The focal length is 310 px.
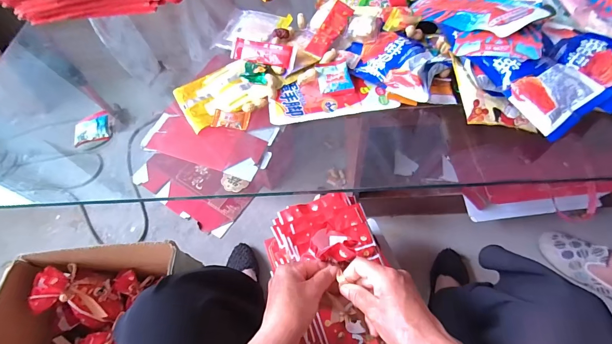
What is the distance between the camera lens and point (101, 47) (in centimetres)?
91.4

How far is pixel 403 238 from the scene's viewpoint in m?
0.814

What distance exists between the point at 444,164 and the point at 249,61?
0.549 m

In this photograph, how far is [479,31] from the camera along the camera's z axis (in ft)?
1.387

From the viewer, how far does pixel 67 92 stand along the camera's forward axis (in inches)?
49.07

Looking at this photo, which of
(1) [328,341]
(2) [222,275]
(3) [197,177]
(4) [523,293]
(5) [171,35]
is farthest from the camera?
(5) [171,35]

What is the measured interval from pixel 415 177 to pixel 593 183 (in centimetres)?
33.8

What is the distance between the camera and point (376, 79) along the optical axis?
1.489 feet

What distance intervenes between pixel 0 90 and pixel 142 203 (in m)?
0.638

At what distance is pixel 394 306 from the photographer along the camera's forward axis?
1.044ft

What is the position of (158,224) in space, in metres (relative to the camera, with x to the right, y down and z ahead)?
(-0.426, 0.153, 0.906)

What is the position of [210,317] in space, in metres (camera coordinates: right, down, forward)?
(-0.105, 0.159, 0.342)

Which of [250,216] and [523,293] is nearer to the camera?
[523,293]

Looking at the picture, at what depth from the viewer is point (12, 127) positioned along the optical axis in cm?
110.7

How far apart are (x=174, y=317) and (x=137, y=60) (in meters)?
0.996

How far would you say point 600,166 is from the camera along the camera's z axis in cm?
60.2

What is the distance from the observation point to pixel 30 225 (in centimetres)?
93.6

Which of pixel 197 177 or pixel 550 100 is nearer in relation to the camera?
pixel 550 100

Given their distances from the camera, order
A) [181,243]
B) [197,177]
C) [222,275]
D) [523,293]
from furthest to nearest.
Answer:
[197,177] → [181,243] → [222,275] → [523,293]

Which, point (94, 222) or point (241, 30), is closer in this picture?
point (241, 30)

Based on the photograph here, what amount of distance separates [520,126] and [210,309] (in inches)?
17.46

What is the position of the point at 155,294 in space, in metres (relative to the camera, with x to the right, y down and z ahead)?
(-0.159, 0.129, 0.329)

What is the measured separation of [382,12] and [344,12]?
2.49 inches
